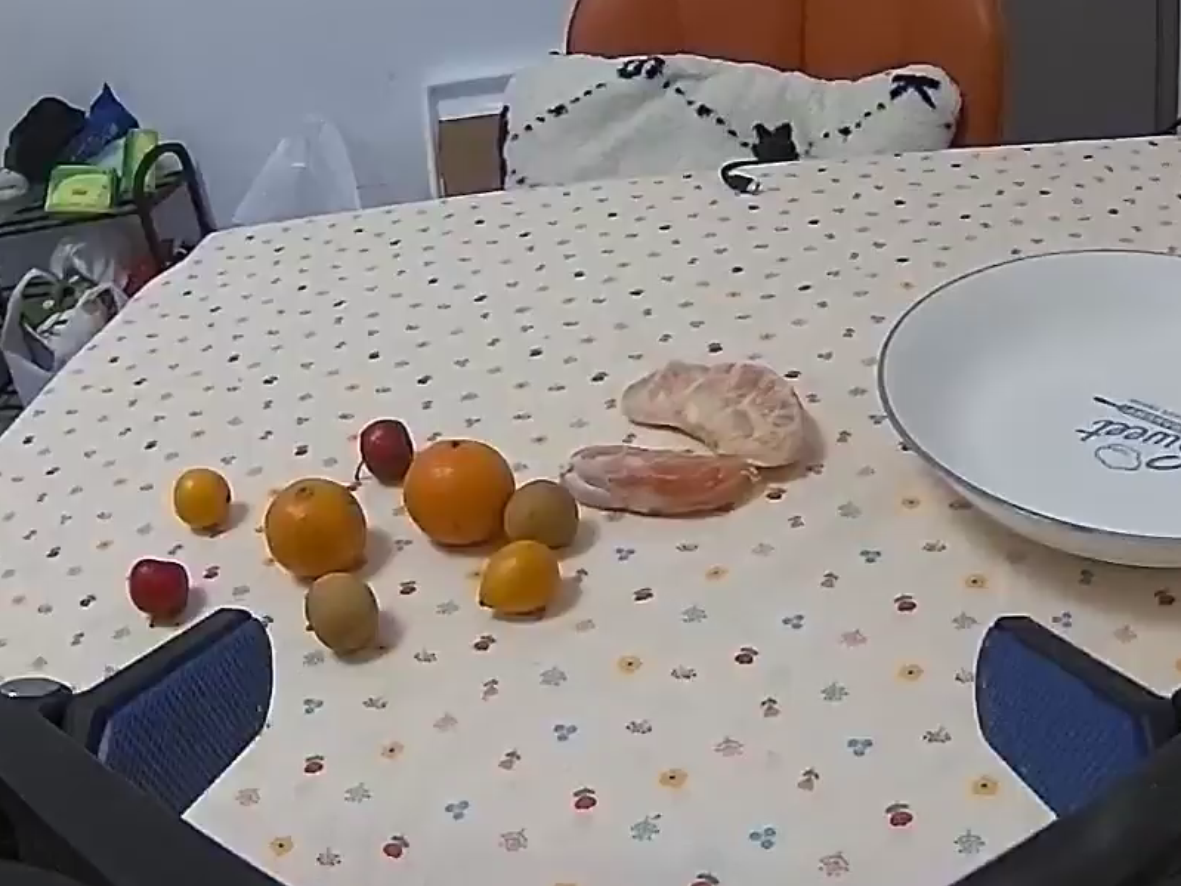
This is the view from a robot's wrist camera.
For someone facing the lens head-on, which arm, right or left, would have to reach across their body to touch the small red fruit near (x=155, y=584)? Left
To bring the small round orange citrus fruit near (x=458, y=485) horizontally closer to the small red fruit near (x=155, y=584), is moving it rightward in the image the wrong way? Yes
